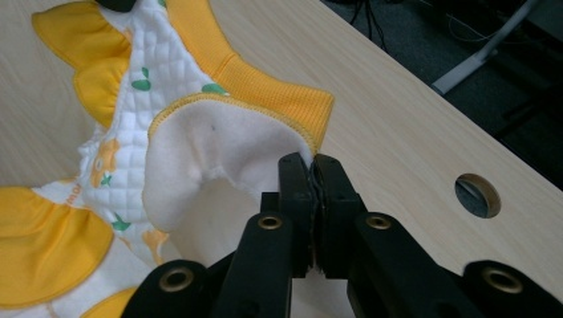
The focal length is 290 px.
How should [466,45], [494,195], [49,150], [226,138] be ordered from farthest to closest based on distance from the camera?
[466,45], [494,195], [49,150], [226,138]

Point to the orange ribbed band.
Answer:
[271,82]

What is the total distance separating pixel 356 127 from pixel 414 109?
8.4cm

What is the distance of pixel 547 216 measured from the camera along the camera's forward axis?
0.972 ft

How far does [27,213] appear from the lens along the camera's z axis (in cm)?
22.3

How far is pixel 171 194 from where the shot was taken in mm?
116

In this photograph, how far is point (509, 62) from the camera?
1.456 m

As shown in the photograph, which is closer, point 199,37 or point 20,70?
point 199,37

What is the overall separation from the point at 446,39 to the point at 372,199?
5.274ft

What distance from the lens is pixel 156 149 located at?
0.111m

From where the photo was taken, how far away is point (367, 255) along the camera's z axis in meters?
0.063

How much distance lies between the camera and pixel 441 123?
13.21 inches

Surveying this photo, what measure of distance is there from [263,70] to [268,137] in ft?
0.842

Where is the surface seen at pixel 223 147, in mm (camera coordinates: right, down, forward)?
(-21, -5, 108)

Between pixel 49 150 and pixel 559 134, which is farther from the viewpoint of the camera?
pixel 559 134

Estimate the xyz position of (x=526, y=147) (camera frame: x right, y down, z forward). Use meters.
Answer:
(1.019, -0.050, 1.182)

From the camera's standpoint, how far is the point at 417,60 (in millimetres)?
1398

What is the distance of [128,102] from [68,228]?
13.7 cm
